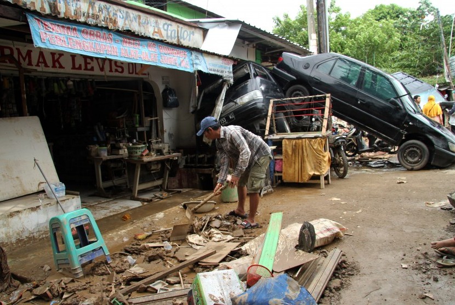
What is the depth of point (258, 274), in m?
3.06
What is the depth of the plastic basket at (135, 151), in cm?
709.8
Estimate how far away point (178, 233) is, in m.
4.68
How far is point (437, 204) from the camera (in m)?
5.49
